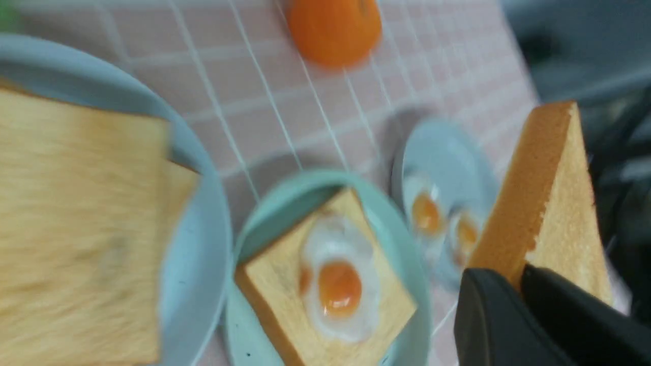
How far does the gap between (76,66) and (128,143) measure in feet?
0.15

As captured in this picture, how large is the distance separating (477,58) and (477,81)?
1.61 inches

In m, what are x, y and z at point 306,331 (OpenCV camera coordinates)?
(-0.014, 0.088, 0.282)

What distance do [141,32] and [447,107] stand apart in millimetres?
366

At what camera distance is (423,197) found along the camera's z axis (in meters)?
0.43

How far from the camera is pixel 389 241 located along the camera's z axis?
0.38 metres

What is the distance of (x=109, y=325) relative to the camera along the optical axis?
186 millimetres

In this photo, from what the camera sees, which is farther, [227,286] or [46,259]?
[227,286]

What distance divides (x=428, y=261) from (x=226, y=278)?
8.71 inches

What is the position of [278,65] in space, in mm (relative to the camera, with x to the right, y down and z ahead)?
(-38, -94, 351)

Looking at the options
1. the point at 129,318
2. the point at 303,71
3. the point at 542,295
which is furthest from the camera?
the point at 303,71

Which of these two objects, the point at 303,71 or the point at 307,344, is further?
the point at 303,71

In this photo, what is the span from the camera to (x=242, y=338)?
26.8 cm

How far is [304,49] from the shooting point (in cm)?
35.5

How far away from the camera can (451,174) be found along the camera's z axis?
1.639 feet

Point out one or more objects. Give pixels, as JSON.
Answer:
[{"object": "held toast slice", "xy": [552, 203]}]

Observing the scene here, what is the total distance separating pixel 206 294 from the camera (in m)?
0.25

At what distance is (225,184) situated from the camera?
0.947 feet
